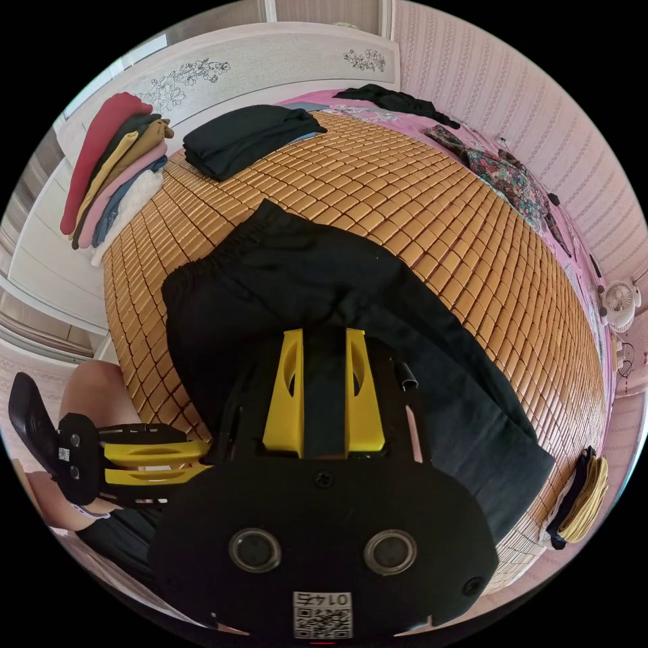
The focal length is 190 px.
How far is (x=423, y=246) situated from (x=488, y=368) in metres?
0.176

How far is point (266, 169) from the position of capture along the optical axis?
279mm

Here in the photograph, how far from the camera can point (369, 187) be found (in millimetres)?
255

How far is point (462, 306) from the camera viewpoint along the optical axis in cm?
20.7

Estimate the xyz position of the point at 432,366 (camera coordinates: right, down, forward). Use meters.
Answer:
(0.102, 0.035, 0.162)

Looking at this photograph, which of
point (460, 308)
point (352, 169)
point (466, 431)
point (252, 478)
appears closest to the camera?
point (252, 478)

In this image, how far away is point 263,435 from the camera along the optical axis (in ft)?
0.197

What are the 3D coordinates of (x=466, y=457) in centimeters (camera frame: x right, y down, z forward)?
(15.5, 14.0, 14.5)

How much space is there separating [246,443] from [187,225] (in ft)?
1.168

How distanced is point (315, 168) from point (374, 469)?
40.5 cm

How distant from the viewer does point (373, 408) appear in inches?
2.73

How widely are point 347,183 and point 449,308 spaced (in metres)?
0.250

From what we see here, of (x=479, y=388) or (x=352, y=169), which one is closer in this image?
(x=479, y=388)

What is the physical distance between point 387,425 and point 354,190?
0.319m

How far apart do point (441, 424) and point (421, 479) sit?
14.8cm

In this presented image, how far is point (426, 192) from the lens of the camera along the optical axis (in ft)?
0.850

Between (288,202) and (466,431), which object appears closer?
(466,431)

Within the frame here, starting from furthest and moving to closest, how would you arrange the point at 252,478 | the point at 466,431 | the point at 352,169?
the point at 352,169 → the point at 466,431 → the point at 252,478

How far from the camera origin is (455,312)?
0.671 ft

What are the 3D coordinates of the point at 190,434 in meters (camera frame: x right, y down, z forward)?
(-0.154, 0.118, 0.163)

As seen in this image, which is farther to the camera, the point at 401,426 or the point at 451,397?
the point at 451,397

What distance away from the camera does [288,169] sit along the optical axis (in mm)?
274

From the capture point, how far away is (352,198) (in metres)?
0.245
